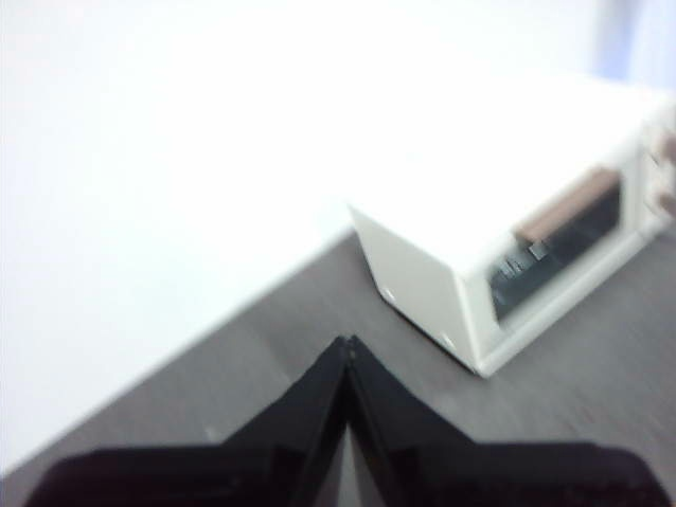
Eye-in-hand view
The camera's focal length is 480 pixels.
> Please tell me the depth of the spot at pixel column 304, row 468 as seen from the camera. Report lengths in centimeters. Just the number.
7.3
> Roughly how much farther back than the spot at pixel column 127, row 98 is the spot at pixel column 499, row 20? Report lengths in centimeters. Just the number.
27.7
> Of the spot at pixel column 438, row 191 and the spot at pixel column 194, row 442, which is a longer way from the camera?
spot at pixel column 194, row 442
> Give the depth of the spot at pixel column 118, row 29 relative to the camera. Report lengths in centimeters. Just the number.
59.5
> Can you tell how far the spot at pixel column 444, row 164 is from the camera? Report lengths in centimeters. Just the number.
60.4
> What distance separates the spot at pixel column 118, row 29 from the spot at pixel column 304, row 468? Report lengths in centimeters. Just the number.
66.0
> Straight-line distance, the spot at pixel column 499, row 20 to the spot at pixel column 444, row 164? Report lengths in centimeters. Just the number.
47.6
